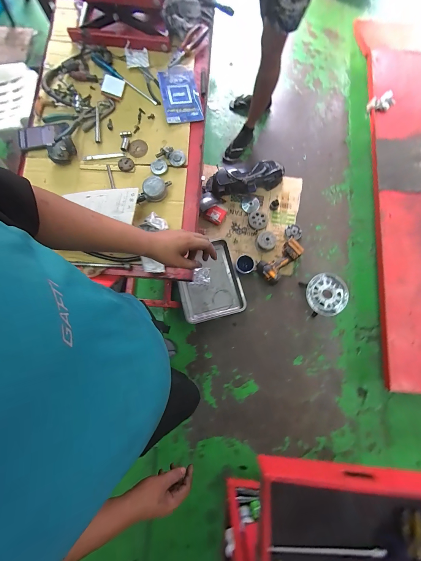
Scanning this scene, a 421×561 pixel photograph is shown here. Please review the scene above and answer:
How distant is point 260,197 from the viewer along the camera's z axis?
4.953ft

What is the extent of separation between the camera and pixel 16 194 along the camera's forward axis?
32.9 cm

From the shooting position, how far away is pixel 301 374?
4.319 feet

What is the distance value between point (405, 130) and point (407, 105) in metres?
0.18

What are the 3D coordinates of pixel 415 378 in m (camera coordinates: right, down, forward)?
(1.004, 0.479, 1.176)

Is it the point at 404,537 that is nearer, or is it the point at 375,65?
the point at 404,537

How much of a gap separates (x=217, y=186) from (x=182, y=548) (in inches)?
76.17

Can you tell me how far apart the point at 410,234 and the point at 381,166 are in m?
0.44

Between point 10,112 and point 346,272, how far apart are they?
78.55 inches

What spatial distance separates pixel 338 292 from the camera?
127.9 cm

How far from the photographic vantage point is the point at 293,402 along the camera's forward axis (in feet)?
4.16

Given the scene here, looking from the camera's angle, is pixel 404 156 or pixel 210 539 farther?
pixel 404 156

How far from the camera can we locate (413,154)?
1.40 meters

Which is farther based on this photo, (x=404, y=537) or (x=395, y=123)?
(x=395, y=123)

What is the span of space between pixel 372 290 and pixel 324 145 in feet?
3.24

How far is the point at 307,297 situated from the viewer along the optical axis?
4.174ft

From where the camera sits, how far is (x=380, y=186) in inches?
54.96

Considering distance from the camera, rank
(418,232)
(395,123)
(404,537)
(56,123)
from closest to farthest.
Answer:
1. (404,537)
2. (56,123)
3. (418,232)
4. (395,123)

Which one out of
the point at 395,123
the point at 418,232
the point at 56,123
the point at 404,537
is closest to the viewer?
the point at 404,537

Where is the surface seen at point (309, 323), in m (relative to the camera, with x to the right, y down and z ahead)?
(0.567, 0.246, 1.368)

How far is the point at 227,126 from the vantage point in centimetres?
159.7

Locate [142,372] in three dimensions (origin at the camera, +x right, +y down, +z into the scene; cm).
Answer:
(-8.8, 12.0, 31.0)

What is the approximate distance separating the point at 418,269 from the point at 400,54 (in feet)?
4.55
